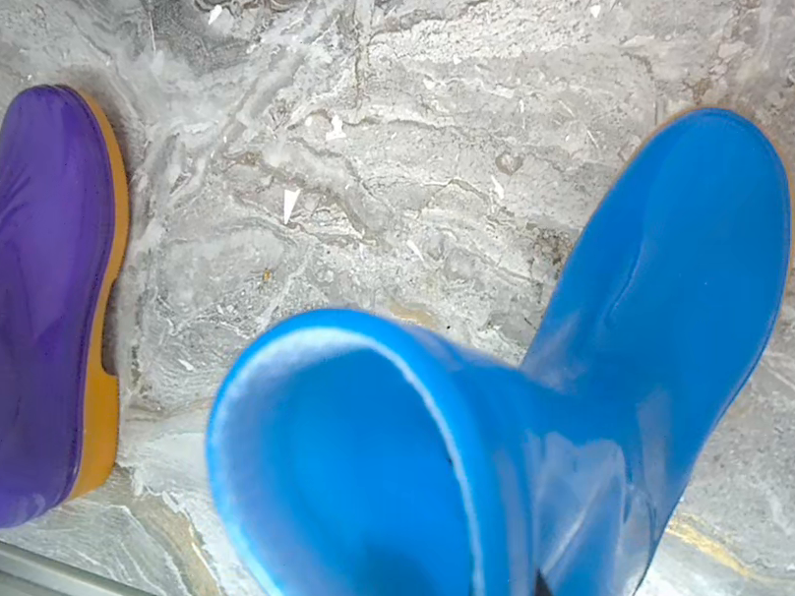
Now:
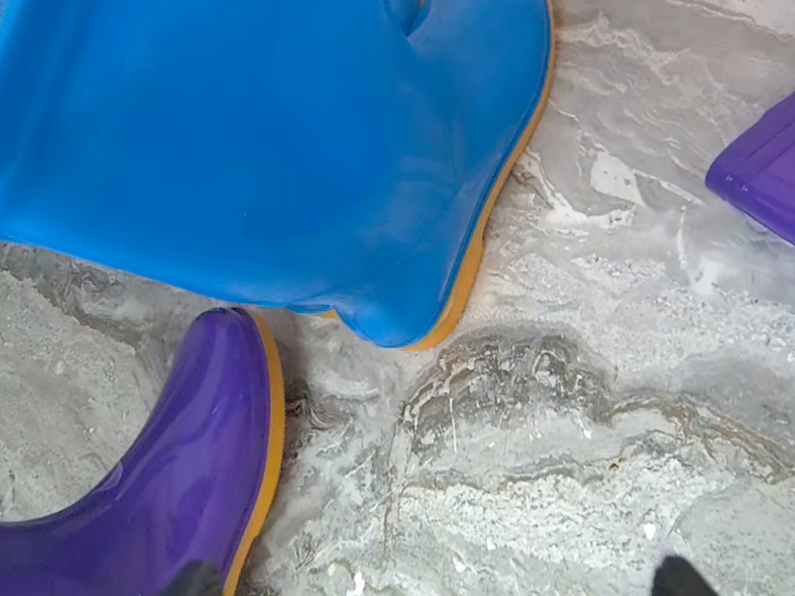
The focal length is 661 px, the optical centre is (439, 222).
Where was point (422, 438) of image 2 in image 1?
out of view
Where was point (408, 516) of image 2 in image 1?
[378, 59]
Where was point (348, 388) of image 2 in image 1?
out of view
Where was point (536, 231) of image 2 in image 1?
out of view
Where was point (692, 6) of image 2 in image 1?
out of view
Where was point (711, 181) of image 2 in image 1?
out of view
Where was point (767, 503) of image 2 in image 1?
out of view
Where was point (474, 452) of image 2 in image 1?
out of view
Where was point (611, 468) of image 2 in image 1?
out of view
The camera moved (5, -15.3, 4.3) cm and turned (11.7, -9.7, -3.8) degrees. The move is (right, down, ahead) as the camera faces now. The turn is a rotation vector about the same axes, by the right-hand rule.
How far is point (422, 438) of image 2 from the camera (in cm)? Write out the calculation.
In image 1: out of view, so can't triangulate
Estimated depth ≈ 35.8 cm
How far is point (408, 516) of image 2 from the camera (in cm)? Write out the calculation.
In image 1: (378, 59)
Lens distortion: small, but non-square pixels can throw off triangulation
Estimated depth ≈ 34.7 cm
